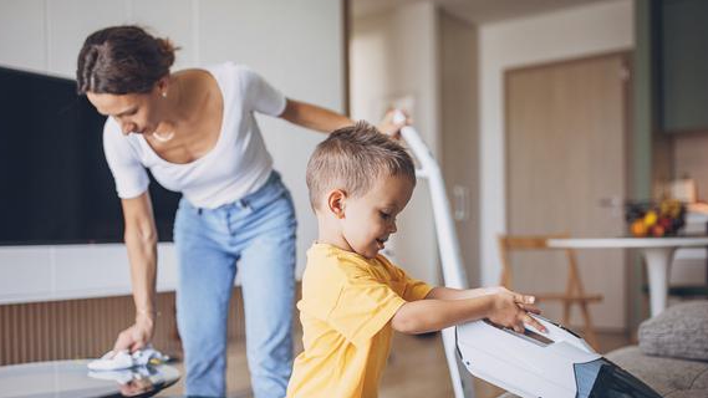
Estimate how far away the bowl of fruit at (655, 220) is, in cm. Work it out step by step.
Edge pixels: (625, 218), (686, 213)
True size ≈ 29.9 cm
Size in the image = √((686 - 625)² + (218 - 213)²) = 61 px
Focal length ≈ 720 px
Distance = focal length × true size / size in the image = 720 × 29.9 / 61 = 352.9 cm
